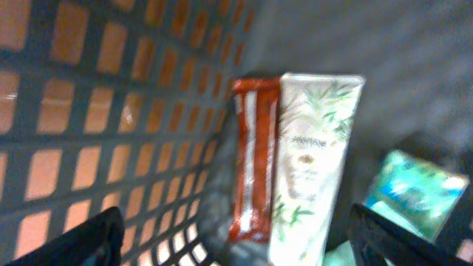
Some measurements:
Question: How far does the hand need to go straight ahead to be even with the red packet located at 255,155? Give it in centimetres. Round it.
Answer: Approx. 14 centimetres.

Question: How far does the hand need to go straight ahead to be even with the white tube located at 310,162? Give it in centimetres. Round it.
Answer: Approx. 12 centimetres.

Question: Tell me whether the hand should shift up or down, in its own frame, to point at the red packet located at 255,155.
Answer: Down.

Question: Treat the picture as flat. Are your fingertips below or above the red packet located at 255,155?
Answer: Below.

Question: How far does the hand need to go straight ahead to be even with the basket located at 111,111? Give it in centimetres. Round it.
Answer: Approx. 7 centimetres.

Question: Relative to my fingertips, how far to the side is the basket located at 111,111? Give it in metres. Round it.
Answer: 0.08 metres left.

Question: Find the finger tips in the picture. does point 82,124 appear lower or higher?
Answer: Higher.

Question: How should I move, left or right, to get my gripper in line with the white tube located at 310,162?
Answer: Right.

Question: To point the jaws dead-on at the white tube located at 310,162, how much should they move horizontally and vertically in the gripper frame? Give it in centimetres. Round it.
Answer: 7 centimetres right, then 5 centimetres down.

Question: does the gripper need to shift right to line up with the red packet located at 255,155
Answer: Yes.

